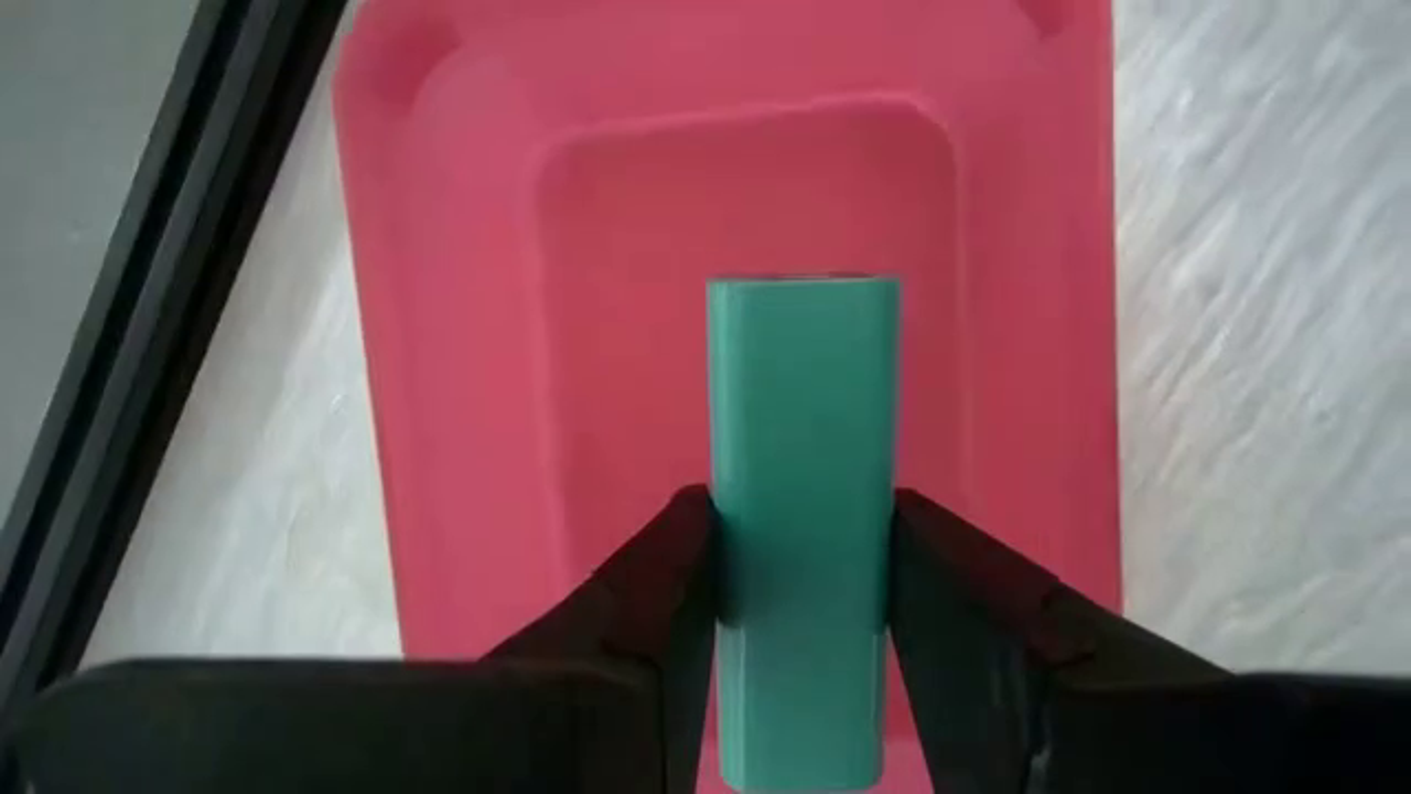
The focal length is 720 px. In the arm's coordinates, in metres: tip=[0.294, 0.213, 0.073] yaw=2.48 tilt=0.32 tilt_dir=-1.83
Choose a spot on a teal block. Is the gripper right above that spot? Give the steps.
Teal block: at (803, 486)
Where the gripper would land: (777, 528)
Error right in the picture ≈ 0.004 m
Error up in the picture ≈ 0.009 m
Picture right, in the arm's axes = (cos(yaw), sin(yaw)) = (cos(2.48), sin(2.48)) = (-0.789, 0.614)
Picture up, in the arm's axes = (-sin(yaw), cos(yaw)) = (-0.614, -0.789)
Move = error right × picture right + error up × picture up = 0.004 × (-0.789, 0.614) + 0.009 × (-0.614, -0.789) = (-0.009, -0.005) m
Target = tip + move = (0.294, 0.213) + (-0.009, -0.005) = (0.285, 0.208) m
Length of the move = √((-0.009)² + (-0.005)²) = 0.010 m
Lined up (within 0.02 m)? 0.010 < 0.02, so yes
